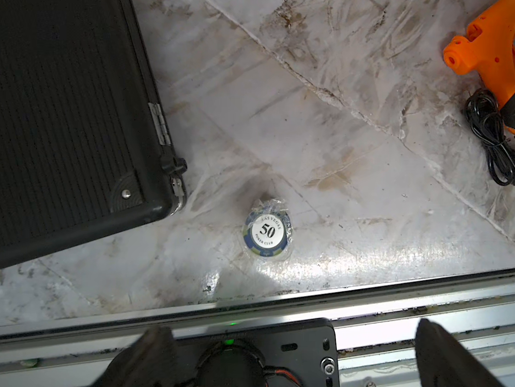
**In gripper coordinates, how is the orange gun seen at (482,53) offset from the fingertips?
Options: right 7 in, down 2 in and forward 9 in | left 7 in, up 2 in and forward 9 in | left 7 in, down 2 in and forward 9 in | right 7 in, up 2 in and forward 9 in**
right 7 in, up 2 in and forward 9 in

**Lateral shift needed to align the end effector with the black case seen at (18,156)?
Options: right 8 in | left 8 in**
left 8 in

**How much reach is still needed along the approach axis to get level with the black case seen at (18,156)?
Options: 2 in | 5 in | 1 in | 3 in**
5 in

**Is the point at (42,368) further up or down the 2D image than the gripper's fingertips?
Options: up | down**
down

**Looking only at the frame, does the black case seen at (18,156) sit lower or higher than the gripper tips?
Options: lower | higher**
higher

